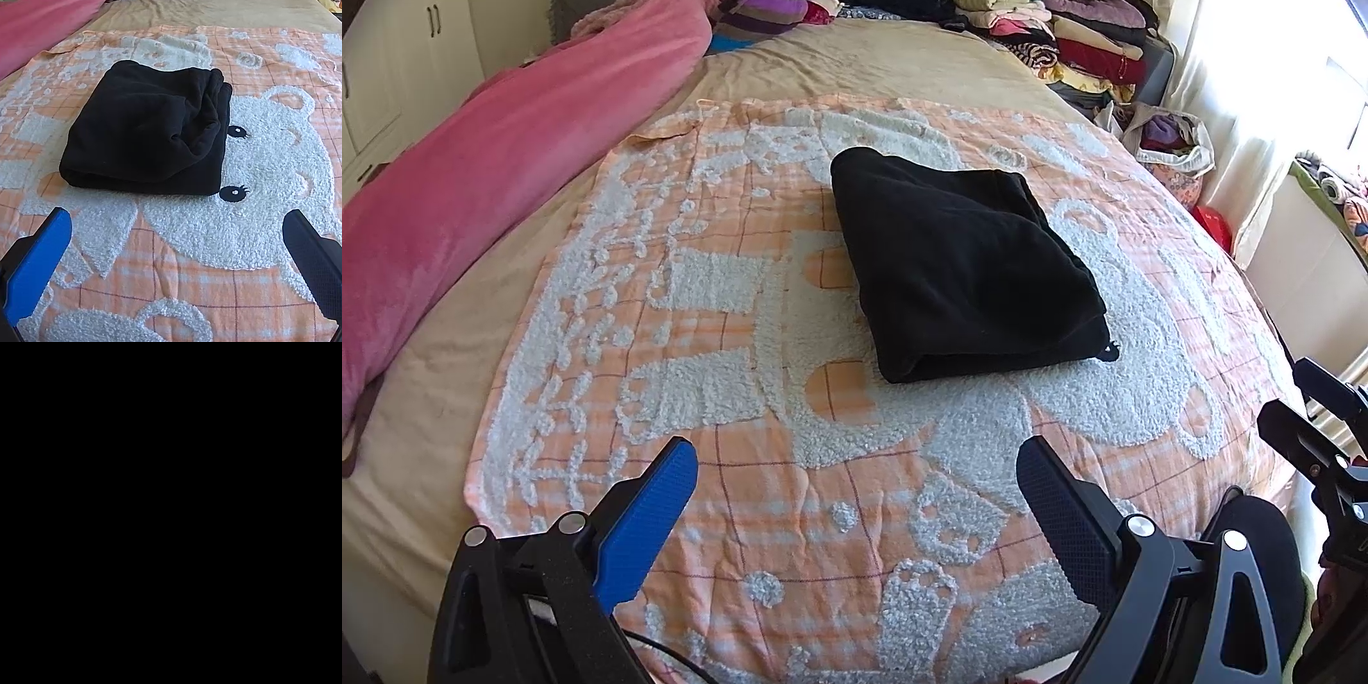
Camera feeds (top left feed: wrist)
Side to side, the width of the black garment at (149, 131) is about 19.8 cm.
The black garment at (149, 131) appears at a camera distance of 28.5 cm.
